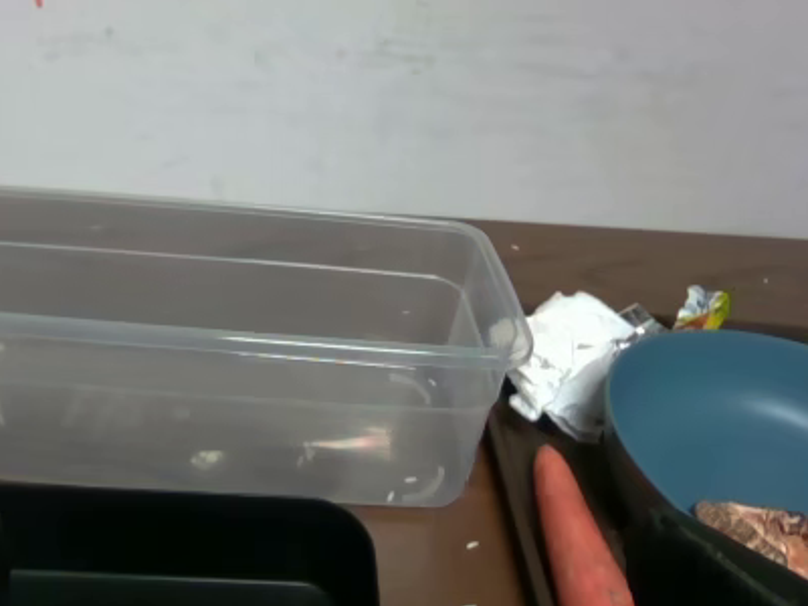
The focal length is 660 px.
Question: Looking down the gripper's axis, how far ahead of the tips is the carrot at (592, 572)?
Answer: Around 4.6 in to go.

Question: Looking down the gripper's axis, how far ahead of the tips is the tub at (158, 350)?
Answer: Around 5.9 in to go.

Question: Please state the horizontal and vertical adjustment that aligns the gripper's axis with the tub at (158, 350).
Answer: Go 2.5 in left and 2.1 in down.

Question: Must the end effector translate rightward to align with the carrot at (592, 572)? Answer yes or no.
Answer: yes

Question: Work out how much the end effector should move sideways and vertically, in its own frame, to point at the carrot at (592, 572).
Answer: It's 4.2 in right and 5.3 in down.

